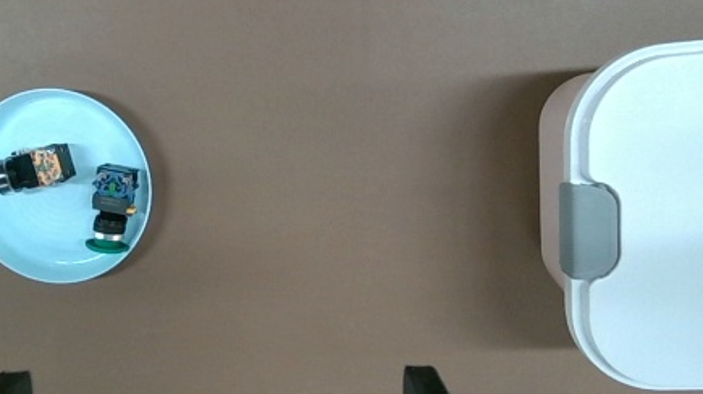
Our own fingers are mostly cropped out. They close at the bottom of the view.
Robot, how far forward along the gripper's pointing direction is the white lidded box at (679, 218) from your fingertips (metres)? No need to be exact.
Roughly 0.24 metres
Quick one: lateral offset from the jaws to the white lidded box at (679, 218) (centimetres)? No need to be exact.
28 centimetres to the right
